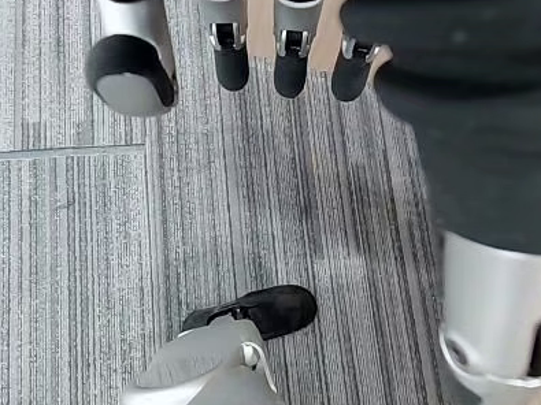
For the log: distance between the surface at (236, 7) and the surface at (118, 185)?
0.505 m.
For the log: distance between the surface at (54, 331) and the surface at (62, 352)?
0.029 m.
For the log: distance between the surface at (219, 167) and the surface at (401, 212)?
0.283 m.
